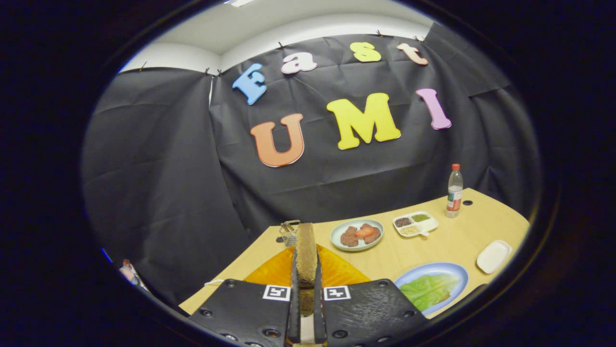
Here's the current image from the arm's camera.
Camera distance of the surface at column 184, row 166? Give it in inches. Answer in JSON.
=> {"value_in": 23.3}
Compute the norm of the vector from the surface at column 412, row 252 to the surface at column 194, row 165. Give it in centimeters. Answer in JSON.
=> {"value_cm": 104.7}
